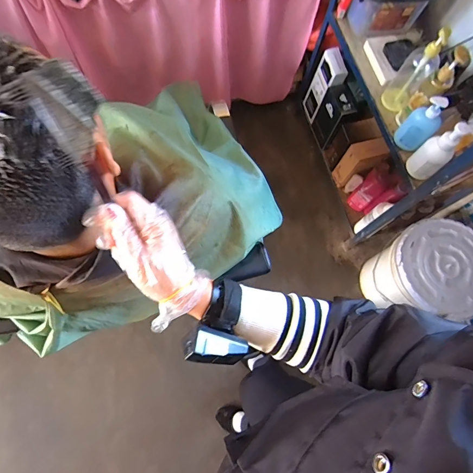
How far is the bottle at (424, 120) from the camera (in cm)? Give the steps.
Opposite edges: (447, 97), (398, 147)
Actual size ≈ 20.1 cm
Size in the image = √((447 - 398)² + (147 - 97)²) = 70 px
Focal length ≈ 330 px
Distance = focal length · actual size / size in the image = 330 · 20.1 / 70 = 94.8 cm
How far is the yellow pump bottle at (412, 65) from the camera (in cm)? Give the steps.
Opposite edges: (451, 30), (383, 106)
Actual size ≈ 30.2 cm
Size in the image = √((451 - 383)² + (106 - 30)²) = 102 px
Distance = focal length · actual size / size in the image = 330 · 30.2 / 102 = 97.7 cm
